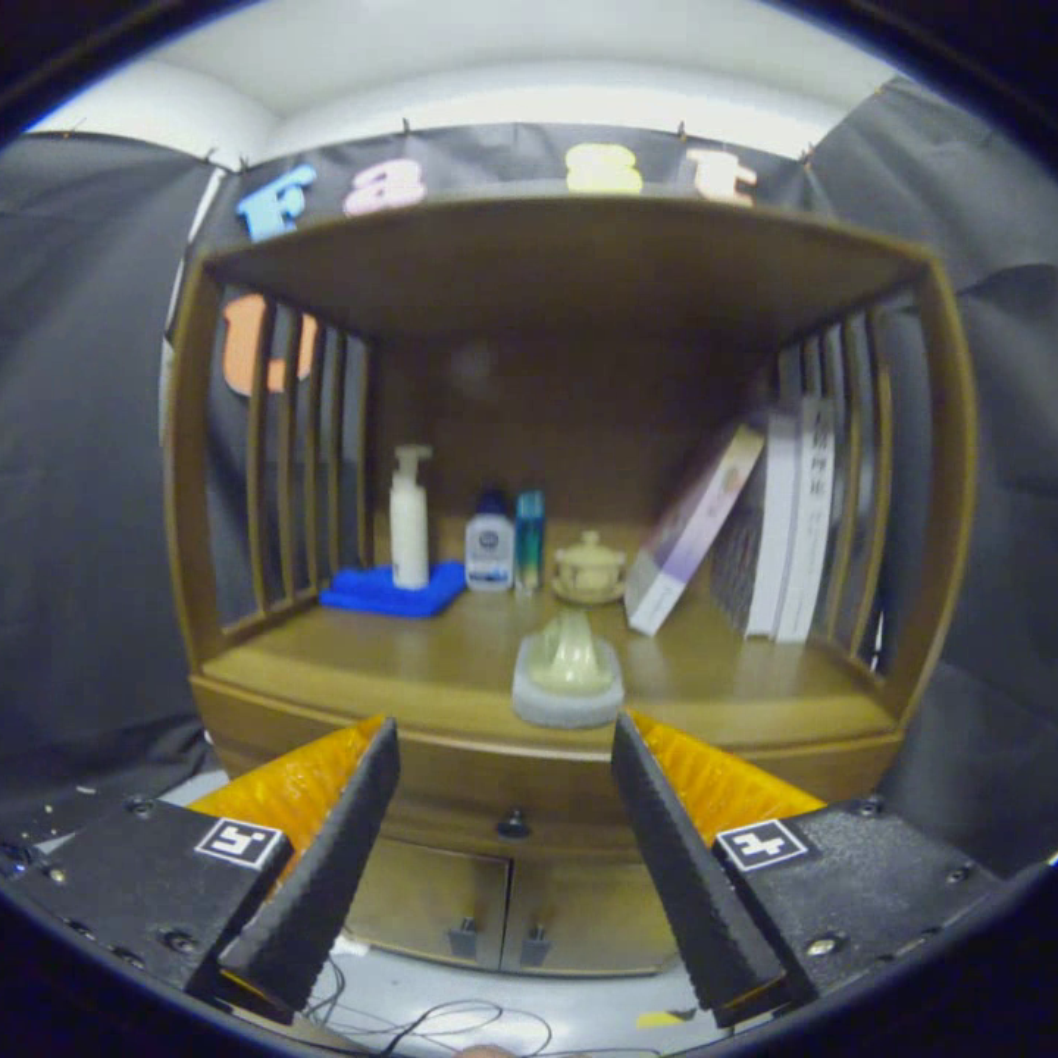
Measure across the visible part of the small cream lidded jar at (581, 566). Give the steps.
Actual size ≈ 8.3 cm
Opposite edges: (553, 564), (625, 571)
Apparent size = √((625 - 553)² + (571 - 564)²) = 72 px
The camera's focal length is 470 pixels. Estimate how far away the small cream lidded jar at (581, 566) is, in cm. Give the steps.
Distance from the camera = focal length · actual size / apparent size = 470 · 8.3 / 72 = 54.2 cm
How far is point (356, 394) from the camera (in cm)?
58.6
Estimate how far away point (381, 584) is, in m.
0.50
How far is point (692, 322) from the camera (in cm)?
44.3
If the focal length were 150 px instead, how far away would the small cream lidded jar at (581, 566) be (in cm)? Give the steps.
Distance from the camera = focal length · actual size / apparent size = 150 · 8.3 / 72 = 17.3 cm
